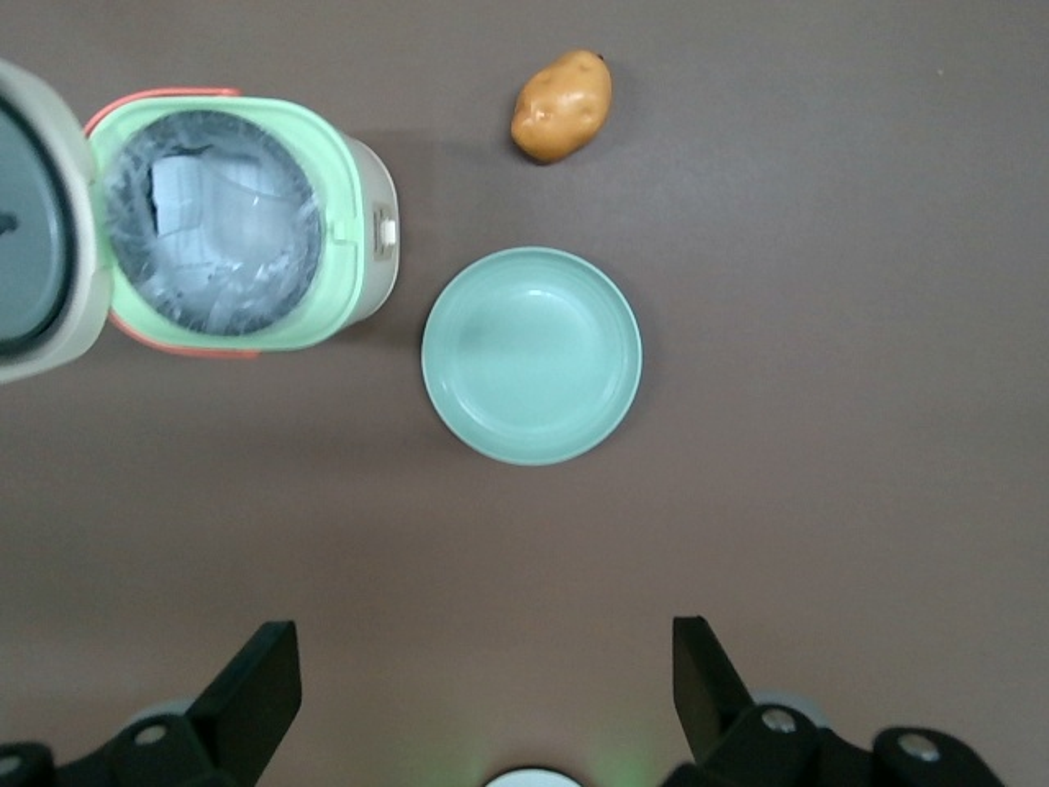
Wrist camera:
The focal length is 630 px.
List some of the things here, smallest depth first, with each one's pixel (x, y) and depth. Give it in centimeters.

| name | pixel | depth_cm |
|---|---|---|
| green and white container | [200, 222] | 40.1 |
| brown potato | [561, 109] | 49.3 |
| light green plate | [531, 356] | 59.0 |

